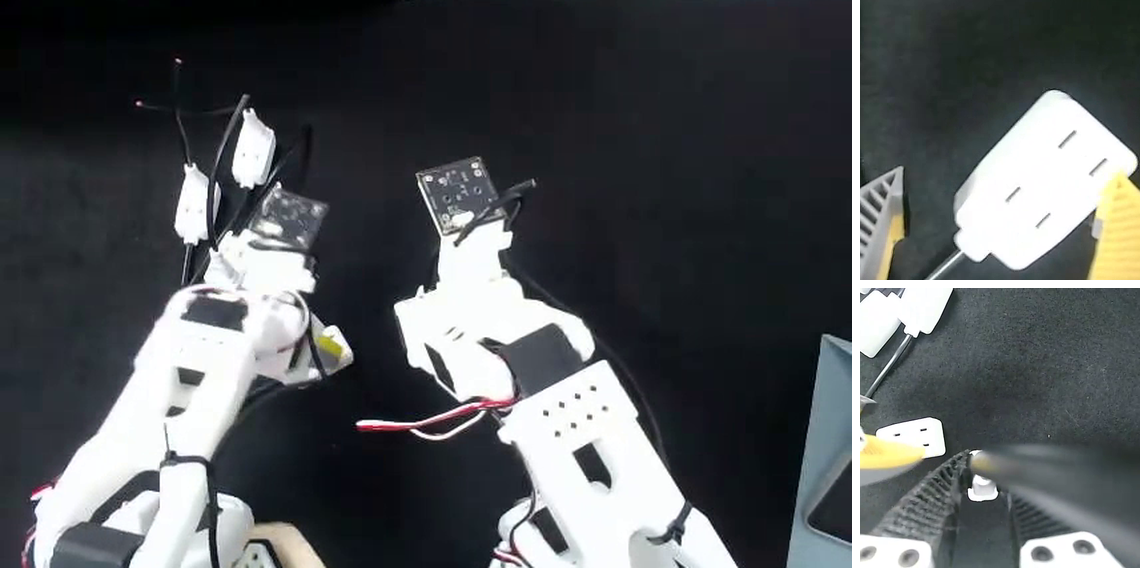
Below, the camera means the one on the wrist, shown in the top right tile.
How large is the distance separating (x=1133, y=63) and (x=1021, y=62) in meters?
0.034

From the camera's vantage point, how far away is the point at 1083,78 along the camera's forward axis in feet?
0.468

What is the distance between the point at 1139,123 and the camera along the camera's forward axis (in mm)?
148

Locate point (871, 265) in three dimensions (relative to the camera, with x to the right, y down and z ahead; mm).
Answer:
(-27, 27, 92)

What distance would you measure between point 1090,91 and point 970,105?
0.038m

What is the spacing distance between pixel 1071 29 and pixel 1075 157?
40 millimetres

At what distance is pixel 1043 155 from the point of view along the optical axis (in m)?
0.128

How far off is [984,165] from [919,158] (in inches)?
0.85

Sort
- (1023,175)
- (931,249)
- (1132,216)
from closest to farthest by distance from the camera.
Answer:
(1132,216), (1023,175), (931,249)

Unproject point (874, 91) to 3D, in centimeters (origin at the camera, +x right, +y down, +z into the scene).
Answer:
(-4.0, -1.5, 13.6)

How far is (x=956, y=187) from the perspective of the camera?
14.7 centimetres

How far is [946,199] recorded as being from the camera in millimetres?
147

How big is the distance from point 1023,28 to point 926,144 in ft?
0.157

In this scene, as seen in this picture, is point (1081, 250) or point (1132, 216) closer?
point (1132, 216)

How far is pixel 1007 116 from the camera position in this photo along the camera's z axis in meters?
0.143

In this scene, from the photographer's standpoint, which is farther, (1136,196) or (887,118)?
(887,118)

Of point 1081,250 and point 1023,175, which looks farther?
point 1081,250

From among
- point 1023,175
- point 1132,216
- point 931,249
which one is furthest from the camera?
point 931,249

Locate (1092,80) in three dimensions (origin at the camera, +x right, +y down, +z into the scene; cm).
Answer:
(2.9, -1.9, 14.3)

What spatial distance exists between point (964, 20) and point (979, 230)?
0.064 m

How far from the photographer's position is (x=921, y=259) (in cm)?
15.2

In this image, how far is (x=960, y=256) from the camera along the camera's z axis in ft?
0.499

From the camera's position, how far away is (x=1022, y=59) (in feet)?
0.456
